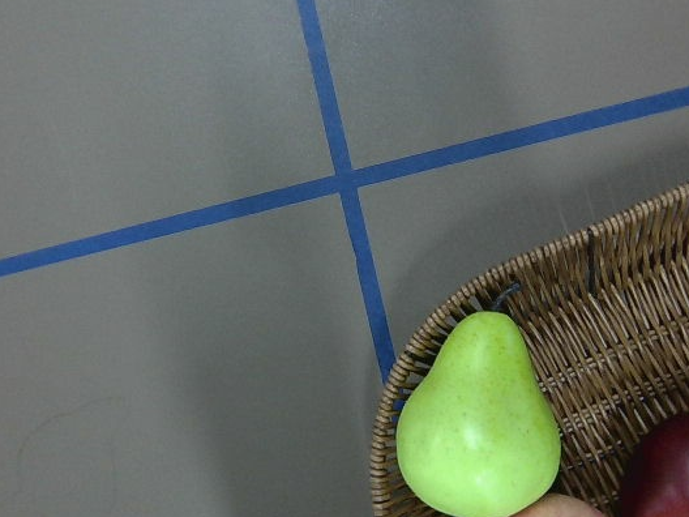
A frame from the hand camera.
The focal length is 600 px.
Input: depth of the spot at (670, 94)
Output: 13.2 in
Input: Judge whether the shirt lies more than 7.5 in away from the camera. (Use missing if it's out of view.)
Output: missing
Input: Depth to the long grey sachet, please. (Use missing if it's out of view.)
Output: missing
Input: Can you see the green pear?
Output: Yes
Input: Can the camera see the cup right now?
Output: No
